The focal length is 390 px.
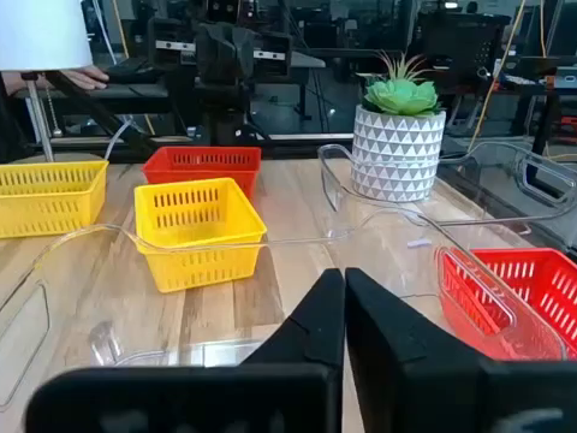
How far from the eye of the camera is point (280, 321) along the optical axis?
1.135 feet

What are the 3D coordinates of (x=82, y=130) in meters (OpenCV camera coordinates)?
(-0.415, -0.174, 0.805)

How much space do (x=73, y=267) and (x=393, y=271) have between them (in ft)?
1.108

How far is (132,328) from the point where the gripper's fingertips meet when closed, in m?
0.281

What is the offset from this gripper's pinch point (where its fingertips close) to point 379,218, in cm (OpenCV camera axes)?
(11.0, -1.6, 42.5)

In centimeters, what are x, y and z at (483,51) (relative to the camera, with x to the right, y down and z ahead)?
(123.9, -104.7, 237.9)

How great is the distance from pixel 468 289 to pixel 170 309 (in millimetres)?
271

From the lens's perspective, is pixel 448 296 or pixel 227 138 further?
pixel 227 138

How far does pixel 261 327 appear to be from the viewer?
1.108ft

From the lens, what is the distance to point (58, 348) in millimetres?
315

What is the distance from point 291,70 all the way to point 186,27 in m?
0.155

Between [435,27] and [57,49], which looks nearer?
[57,49]

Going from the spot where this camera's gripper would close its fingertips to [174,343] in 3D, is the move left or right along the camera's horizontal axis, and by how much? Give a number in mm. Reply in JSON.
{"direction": "left", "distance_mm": 109}

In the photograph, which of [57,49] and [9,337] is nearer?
[9,337]

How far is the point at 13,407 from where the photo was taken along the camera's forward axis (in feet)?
0.873

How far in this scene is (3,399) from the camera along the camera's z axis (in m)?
0.272

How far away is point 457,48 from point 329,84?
1.891 meters

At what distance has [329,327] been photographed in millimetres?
69

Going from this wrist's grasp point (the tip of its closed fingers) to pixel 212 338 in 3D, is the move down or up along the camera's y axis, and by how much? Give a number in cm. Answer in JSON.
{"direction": "down", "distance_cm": 8.3}

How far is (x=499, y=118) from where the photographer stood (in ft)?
15.126

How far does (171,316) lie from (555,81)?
320.8 centimetres

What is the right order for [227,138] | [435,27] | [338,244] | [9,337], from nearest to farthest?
[9,337] < [338,244] < [227,138] < [435,27]

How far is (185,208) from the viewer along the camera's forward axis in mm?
462

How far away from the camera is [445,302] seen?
36.1 centimetres

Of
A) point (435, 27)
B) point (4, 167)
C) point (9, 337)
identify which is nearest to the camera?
point (9, 337)

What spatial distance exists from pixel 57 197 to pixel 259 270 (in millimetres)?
250

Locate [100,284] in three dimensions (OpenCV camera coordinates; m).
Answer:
(-0.184, 0.067, 0.390)
